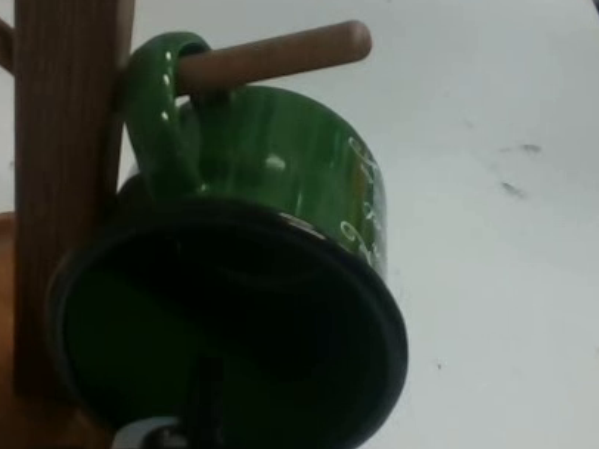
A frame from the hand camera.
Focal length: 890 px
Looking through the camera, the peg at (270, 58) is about 21 centimeters away.
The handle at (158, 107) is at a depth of 20 centimeters.
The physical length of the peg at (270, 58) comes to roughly 5 centimeters.
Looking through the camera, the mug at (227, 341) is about 26 centimeters away.
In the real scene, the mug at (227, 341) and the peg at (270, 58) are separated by 10 centimeters, point to point.
